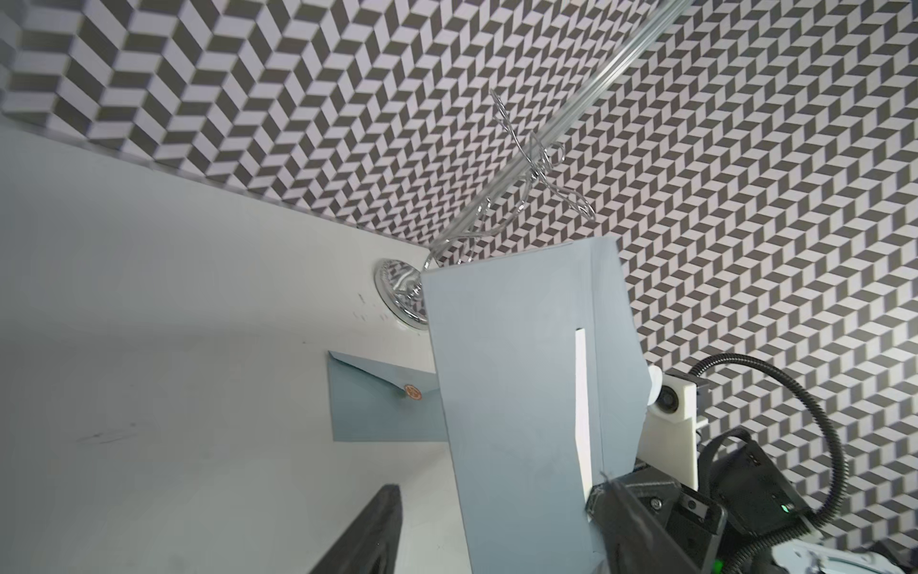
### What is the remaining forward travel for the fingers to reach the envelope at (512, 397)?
6.8 centimeters

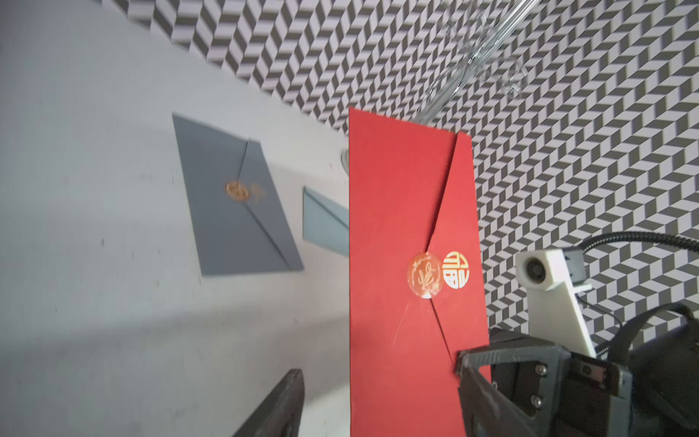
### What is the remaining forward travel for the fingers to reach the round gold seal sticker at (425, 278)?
7.9 centimeters

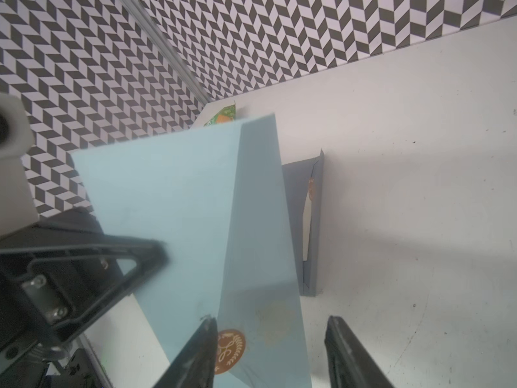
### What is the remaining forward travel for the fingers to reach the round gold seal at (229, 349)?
1.1 centimeters

